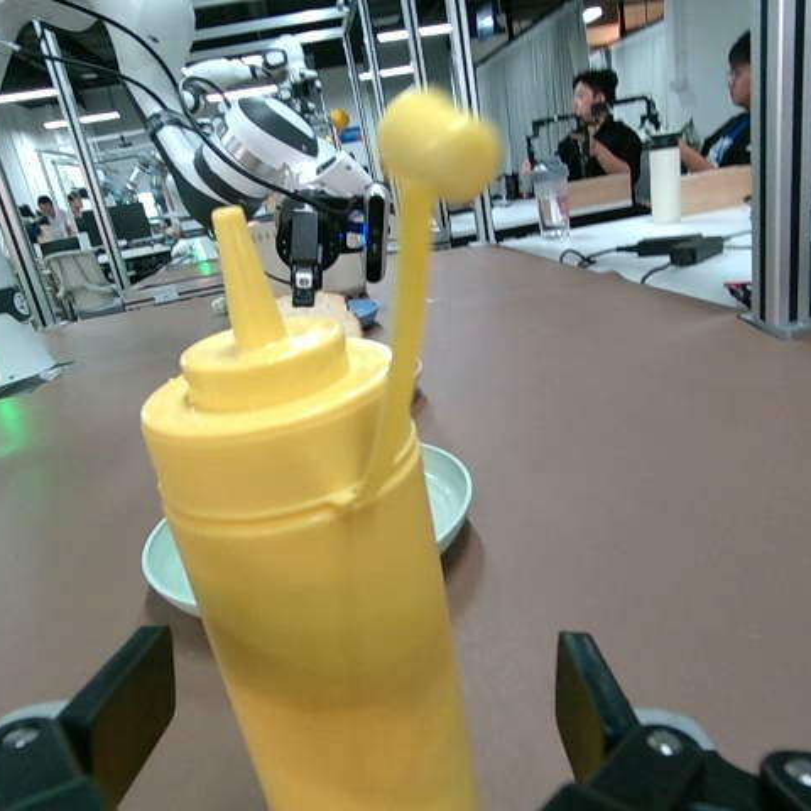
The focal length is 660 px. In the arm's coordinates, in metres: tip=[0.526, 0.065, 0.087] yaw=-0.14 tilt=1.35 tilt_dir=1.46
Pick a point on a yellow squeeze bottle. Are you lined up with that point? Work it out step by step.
Yellow squeeze bottle: at (284, 448)
Going straight down, the gripper lands at: (371, 646)
Gap right in the picture ≈ -0.003 m
Gap up in the picture ≈ -0.018 m, ignoring height (the point only appears above the landing spot because of the viewpoint)
Picture right, in the arm's axes = (cos(yaw), sin(yaw)) = (cos(-0.14), sin(-0.14)) = (0.990, -0.140)
Picture up, in the arm's axes = (-sin(yaw), cos(yaw)) = (0.140, 0.990)
Move = gap right * picture right + gap up * picture up = -0.003 * (0.990, -0.140) + (-0.018) * (0.140, 0.990) = (-0.005, -0.017) m
Target = tip + move = (0.526, 0.065) + (-0.005, -0.017) = (0.521, 0.048) m
Distance to move = sqrt((-0.005)^2 + (-0.017)^2) = 0.018 m
Lined up (within 0.02 m)? 0.018 < 0.02, so yes
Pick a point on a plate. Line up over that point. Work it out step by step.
Plate: at (450, 485)
Going straight down, the gripper lands at: (371, 646)
Gap right in the picture ≈ 0.024 m
Gap up in the picture ≈ 0.242 m
Picture right, in the arm's axes = (cos(yaw), sin(yaw)) = (cos(-0.14), sin(-0.14)) = (0.990, -0.140)
Picture up, in the arm's axes = (-sin(yaw), cos(yaw)) = (0.140, 0.990)
Move = gap right * picture right + gap up * picture up = 0.024 * (0.990, -0.140) + 0.242 * (0.140, 0.990) = (0.058, 0.236) m
Target = tip + move = (0.526, 0.065) + (0.058, 0.236) = (0.584, 0.301) m
Distance to move = sqrt(0.058^2 + 0.236^2) = 0.243 m
Already lined up (within 0.02 m)? 0.243 >= 0.02, so no
